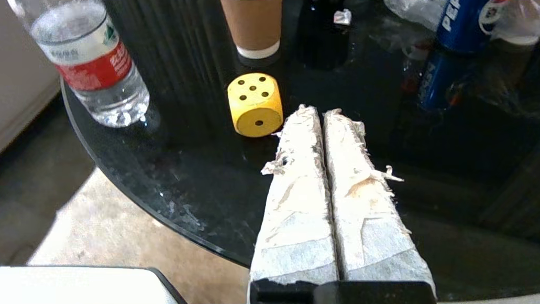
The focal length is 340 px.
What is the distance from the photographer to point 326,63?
42.5 centimetres

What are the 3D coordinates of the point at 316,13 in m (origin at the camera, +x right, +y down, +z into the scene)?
(0.068, -0.202, 0.484)

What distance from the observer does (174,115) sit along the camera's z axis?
0.394 m

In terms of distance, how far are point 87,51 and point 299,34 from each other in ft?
0.874

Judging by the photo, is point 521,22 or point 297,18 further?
point 297,18

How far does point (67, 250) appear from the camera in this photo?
78.1cm

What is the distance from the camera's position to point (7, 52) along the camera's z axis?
28.89 inches

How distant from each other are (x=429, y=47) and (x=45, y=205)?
90.7cm

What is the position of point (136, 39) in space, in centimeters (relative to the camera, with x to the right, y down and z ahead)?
(-18.9, -16.1, 48.6)

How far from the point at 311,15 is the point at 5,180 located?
0.898m

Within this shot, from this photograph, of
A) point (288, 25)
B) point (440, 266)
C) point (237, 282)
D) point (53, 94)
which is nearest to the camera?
point (440, 266)

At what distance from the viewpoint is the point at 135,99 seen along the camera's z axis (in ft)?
1.245

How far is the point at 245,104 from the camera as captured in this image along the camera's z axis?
0.325 meters

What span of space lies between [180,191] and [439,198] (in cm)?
24.6

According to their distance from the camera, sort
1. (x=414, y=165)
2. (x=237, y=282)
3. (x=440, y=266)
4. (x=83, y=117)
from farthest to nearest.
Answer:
(x=237, y=282), (x=83, y=117), (x=414, y=165), (x=440, y=266)

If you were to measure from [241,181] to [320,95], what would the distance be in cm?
14.3

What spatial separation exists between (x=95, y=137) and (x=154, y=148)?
0.231ft

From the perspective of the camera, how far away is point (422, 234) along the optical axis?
0.288m

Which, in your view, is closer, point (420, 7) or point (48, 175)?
point (420, 7)

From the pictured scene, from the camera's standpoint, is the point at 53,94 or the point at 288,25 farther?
the point at 53,94

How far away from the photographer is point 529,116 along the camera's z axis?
0.349 meters

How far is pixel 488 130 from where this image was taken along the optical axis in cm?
34.5

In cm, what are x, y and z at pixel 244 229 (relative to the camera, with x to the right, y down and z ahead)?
(-2.2, 6.9, 30.4)
